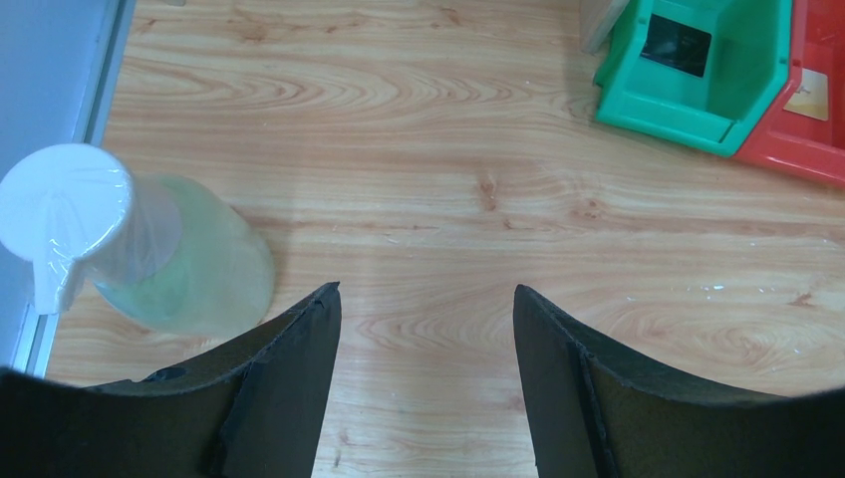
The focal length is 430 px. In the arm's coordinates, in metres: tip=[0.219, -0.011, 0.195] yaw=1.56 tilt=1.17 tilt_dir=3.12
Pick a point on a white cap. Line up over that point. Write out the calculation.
White cap: at (80, 228)
Going straight down, the gripper lands at: (414, 334)
Gap right in the image ~ -0.126 m
Gap up in the image ~ 0.022 m
Image right, in the arm's axes = (cos(yaw), sin(yaw)) = (cos(1.56), sin(1.56)) = (0.011, 1.000)
Image up, in the arm's axes = (-sin(yaw), cos(yaw)) = (-1.000, 0.011)
Move = gap right * image right + gap up * image up = -0.126 * (0.011, 1.000) + 0.022 * (-1.000, 0.011) = (-0.023, -0.126) m
Target = tip + move = (0.219, -0.011) + (-0.023, -0.126) = (0.196, -0.137) m
Distance to move = sqrt((-0.023)**2 + (-0.126)**2) = 0.128 m
Lined up before moving (within 0.02 m)? 0.128 >= 0.02, so no
